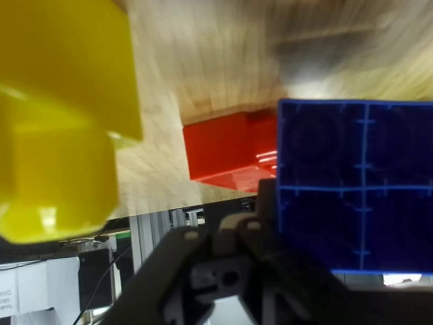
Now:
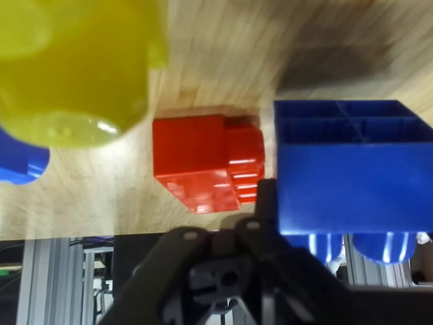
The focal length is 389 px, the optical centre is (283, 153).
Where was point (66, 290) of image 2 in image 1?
hidden
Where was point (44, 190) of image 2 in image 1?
[123, 185]
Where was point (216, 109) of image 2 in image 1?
[236, 108]
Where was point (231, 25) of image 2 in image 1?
[210, 48]
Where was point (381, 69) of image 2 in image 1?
[389, 47]
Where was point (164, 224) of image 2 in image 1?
[239, 192]
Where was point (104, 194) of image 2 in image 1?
[173, 180]
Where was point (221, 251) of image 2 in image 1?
on the gripper
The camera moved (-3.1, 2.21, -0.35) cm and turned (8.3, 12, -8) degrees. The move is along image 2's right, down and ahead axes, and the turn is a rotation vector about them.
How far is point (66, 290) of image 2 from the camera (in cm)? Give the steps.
Same point in image 1: hidden, so can't triangulate
Estimated depth ~ 64.1 cm
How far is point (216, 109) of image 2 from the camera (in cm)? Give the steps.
Same point in image 1: (236, 108)
Lens distortion: small
With the camera's turn undone = (236, 108) rotated by (-8.3, -12, 8) degrees = (154, 152)
Parallax in x = 154 - 216 = -62 px
Pixels from centre = 154 - 283 = -129 px
Depth = (focal length * move right - pixels from centre * move ahead) / parallax = (389 * (-3.1) - (-129) * (-0.35)) / (-62) = (-1205.9 - 45.15) / (-62) = -1251.05 / (-62) = 20.2 cm
